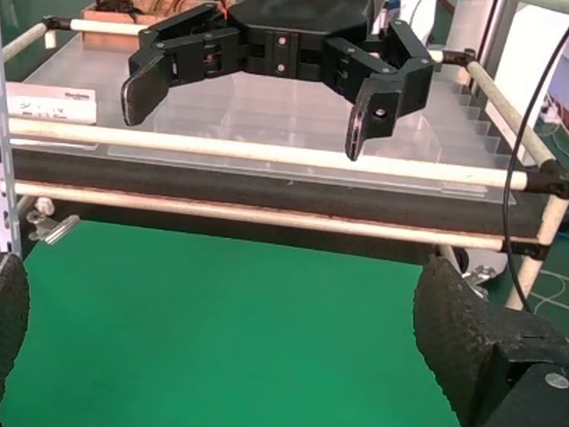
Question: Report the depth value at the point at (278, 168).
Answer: 100.8 cm

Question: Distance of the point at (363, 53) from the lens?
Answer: 30.7 cm

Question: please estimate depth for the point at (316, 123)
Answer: 111.9 cm

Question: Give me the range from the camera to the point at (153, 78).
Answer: 29.5 cm

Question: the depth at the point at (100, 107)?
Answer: 105.9 cm

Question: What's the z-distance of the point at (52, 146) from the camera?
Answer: 99.0 cm

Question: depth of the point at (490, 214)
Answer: 101.6 cm

